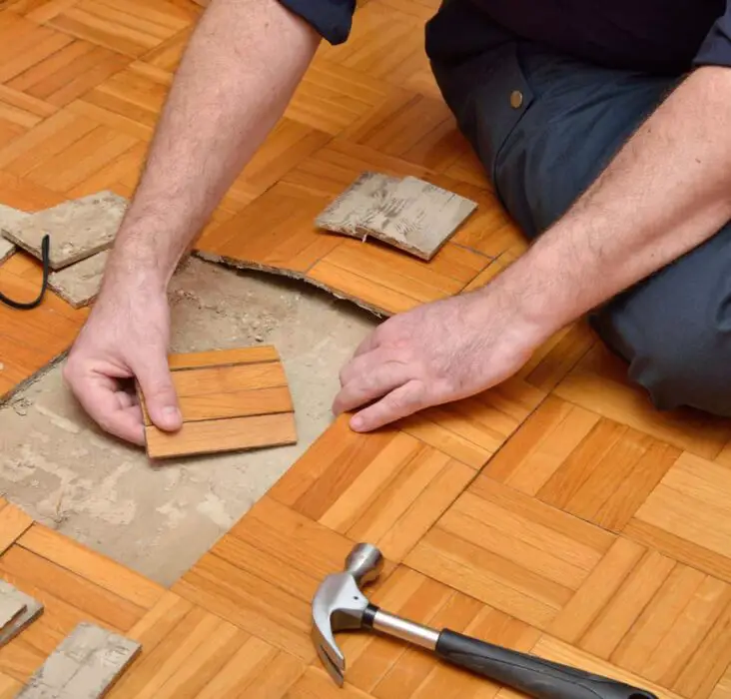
How long do you think the wood floor plank seen at <226, 403> is?
(A) 12 cm
(B) 94 cm
(C) 48 cm
(D) 24 cm
=> (A)
Distance of the wood floor plank seen at <226, 403> from the lens?
(A) 68 cm
(B) 147 cm
(C) 317 cm
(D) 684 cm
=> (B)
To grasp the black rubber grip seen at <530, 672>, what opening width is needed?
(A) 1 cm
(B) 3 cm
=> (B)
What's the physical length of the black rubber grip seen at <530, 672>?
(A) 10 cm
(B) 16 cm
=> (B)
